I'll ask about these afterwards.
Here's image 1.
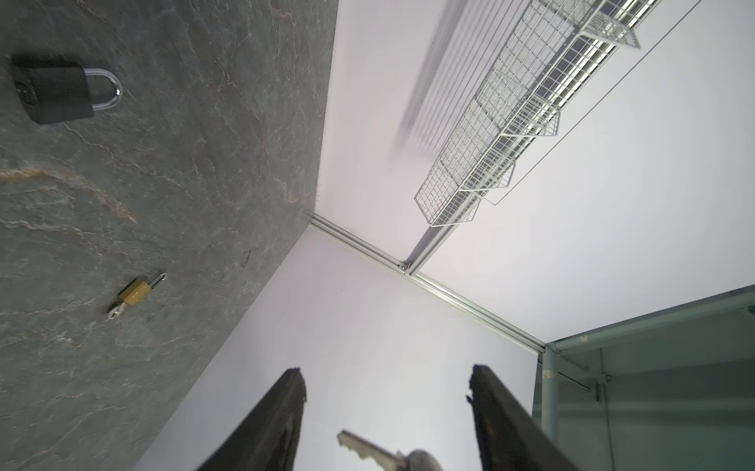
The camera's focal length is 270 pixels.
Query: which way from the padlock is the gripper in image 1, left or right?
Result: right
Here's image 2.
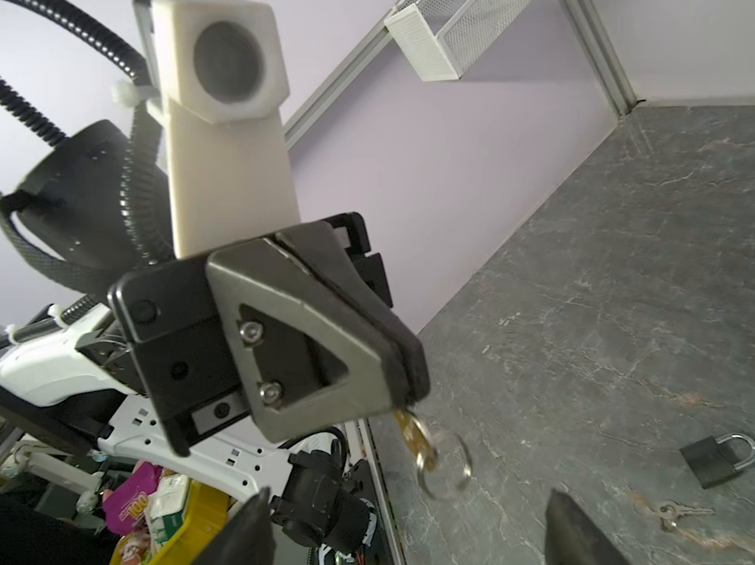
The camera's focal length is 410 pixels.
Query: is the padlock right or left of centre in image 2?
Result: right
